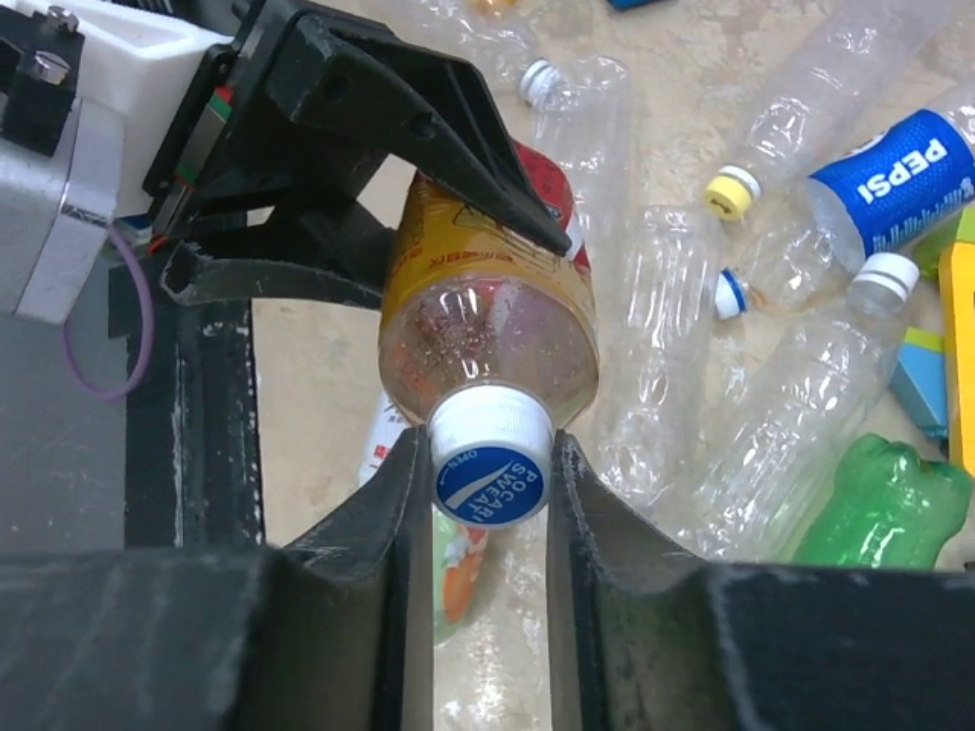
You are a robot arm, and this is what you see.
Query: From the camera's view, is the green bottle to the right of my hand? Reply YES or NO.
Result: YES
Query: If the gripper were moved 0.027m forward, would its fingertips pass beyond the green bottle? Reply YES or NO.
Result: NO
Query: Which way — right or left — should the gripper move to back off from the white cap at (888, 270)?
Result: left
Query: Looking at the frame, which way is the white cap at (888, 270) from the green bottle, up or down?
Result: up
